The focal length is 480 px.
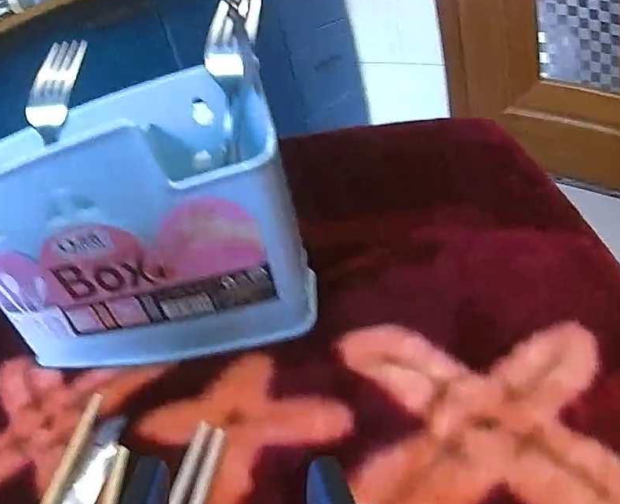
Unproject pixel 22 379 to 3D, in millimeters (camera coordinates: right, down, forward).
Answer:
(-189, 78, 268)

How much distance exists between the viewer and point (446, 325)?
0.250m

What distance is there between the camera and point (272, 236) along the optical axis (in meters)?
0.233

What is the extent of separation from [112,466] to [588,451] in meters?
0.217

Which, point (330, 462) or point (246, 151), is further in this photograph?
point (246, 151)

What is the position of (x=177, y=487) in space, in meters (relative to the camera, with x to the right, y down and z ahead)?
(-0.055, 0.099, 0.181)

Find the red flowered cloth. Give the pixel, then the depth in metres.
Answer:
(508, 242), 0.302 metres

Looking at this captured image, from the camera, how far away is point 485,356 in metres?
0.228

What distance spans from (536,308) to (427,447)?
11.4 cm

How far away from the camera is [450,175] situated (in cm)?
38.7

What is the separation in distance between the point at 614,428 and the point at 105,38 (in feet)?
2.940

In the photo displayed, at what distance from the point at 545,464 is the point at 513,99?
143.8 cm

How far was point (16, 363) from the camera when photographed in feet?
0.928

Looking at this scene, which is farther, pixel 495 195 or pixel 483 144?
pixel 483 144

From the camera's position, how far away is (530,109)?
4.444ft

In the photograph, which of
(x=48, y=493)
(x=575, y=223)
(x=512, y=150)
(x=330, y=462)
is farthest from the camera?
(x=512, y=150)

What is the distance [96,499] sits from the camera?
18.3cm

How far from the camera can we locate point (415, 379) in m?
0.221
